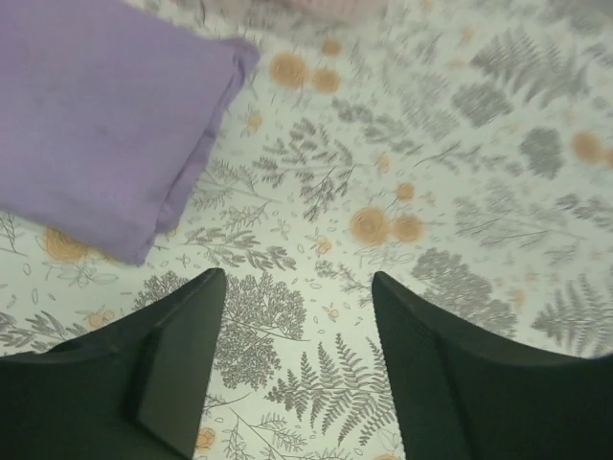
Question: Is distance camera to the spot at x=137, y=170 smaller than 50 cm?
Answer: Yes

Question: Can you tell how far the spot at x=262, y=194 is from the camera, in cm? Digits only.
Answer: 36.6

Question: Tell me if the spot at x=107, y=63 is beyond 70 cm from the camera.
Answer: No

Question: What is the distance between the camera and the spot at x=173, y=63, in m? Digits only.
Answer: 0.336

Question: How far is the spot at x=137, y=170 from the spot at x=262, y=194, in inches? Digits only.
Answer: 4.5

